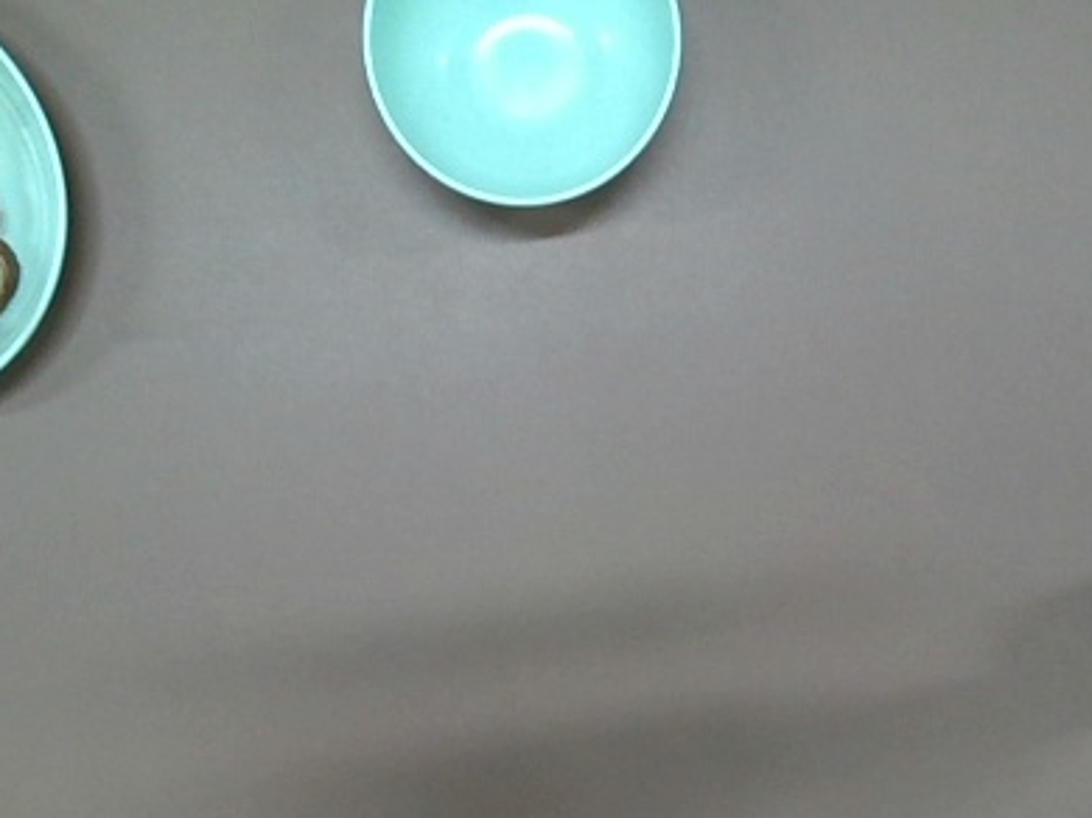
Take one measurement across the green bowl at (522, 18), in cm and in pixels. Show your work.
True size ≈ 13.6 cm
Edges: (365, 46), (679, 46)
Size in the image = 679 - 365 = 314 px
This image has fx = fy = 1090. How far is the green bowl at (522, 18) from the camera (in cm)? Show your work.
Distance from the camera = focal length × true size / size in the image = 1090 × 13.6 / 314 = 47.2 cm
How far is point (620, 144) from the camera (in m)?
0.487
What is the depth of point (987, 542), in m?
0.557
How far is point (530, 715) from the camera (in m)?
0.561
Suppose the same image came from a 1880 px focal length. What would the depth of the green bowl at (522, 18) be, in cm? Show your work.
Distance from the camera = focal length × true size / size in the image = 1880 × 13.6 / 314 = 81.4 cm
